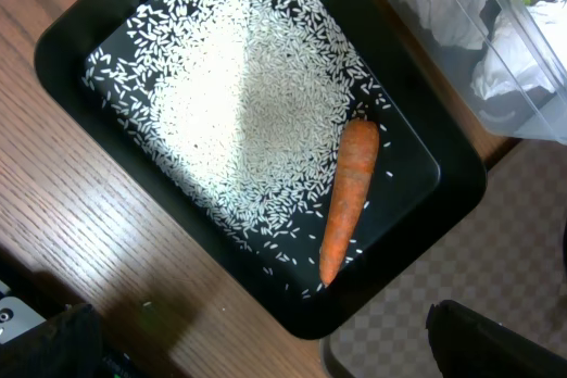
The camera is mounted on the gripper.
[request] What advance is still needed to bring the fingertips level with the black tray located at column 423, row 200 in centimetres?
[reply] 19.0
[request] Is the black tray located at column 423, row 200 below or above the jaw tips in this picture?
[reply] above
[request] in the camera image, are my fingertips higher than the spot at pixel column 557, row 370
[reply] yes
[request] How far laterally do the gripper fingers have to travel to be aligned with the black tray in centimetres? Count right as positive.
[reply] 13.4
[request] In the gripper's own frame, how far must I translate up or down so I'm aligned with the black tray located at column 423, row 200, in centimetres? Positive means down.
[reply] 5.9
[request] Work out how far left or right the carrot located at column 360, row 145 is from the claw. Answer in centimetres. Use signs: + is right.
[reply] 6.9
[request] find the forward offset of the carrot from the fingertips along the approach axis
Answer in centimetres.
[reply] 16.9
